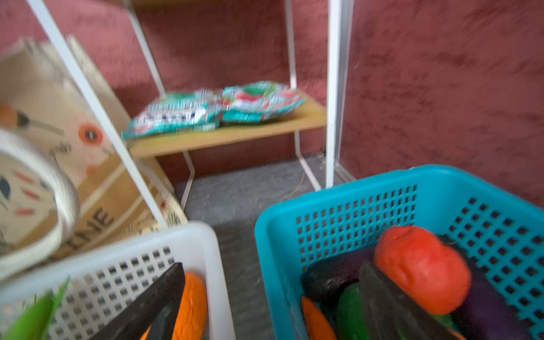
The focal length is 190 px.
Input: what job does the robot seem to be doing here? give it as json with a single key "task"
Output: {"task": "moving produce between plastic baskets"}
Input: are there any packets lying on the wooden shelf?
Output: yes, a couple of shiny green and white packets are lying on it.
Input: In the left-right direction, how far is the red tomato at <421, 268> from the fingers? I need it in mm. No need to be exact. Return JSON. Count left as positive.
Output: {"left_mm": -132}
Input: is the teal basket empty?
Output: no, it has several things in it.
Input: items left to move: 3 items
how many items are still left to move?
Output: there are 3 items left to move.
